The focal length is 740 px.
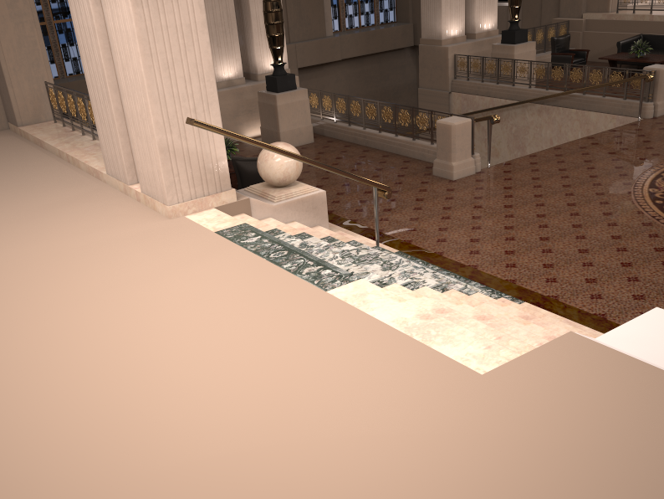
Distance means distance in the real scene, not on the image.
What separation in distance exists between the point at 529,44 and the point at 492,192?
7.39m

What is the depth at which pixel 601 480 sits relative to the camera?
3250 mm

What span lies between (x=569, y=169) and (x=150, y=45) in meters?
6.64

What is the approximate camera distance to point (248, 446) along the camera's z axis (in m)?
3.69

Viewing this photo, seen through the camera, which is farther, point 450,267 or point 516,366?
point 450,267

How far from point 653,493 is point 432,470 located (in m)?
0.96

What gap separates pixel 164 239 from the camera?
6693mm

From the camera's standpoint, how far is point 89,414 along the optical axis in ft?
13.4

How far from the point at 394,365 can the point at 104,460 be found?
172cm

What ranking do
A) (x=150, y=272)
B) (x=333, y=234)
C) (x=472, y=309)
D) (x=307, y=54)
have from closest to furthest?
1. (x=472, y=309)
2. (x=150, y=272)
3. (x=333, y=234)
4. (x=307, y=54)

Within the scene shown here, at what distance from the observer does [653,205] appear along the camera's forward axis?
9307 millimetres

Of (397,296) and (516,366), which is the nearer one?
(516,366)

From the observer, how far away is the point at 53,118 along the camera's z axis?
11.7 m

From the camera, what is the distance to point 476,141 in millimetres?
16918

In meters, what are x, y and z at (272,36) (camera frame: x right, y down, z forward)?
(-1.03, -3.63, 13.10)

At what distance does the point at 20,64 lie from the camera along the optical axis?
11477 millimetres

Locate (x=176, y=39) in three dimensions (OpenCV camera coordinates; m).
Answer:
(-1.40, -1.87, 6.85)

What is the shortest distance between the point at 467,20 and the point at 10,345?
15.0 meters

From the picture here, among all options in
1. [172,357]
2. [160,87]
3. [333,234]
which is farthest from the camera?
[333,234]

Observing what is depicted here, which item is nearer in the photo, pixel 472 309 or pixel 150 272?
pixel 472 309

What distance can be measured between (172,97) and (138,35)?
0.60m

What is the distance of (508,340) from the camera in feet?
15.7

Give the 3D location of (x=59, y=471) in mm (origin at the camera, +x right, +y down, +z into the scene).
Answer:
(-1376, 1118, 3611)
